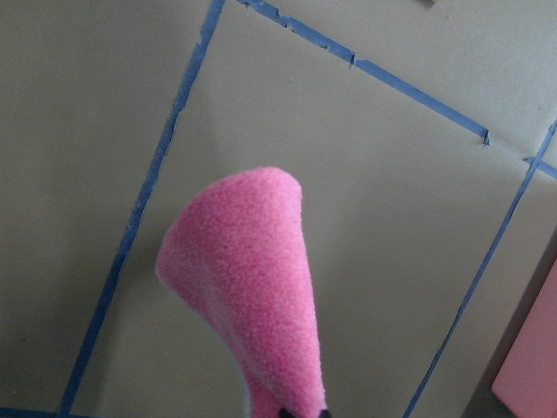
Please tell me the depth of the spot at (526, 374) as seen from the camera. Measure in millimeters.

515 mm

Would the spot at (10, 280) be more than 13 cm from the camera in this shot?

yes

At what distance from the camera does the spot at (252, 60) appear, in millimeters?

344 mm

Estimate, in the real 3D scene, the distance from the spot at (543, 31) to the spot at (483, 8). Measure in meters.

0.085 m

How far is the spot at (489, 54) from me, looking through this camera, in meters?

0.420 m

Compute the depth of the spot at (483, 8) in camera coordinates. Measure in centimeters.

40.3 cm

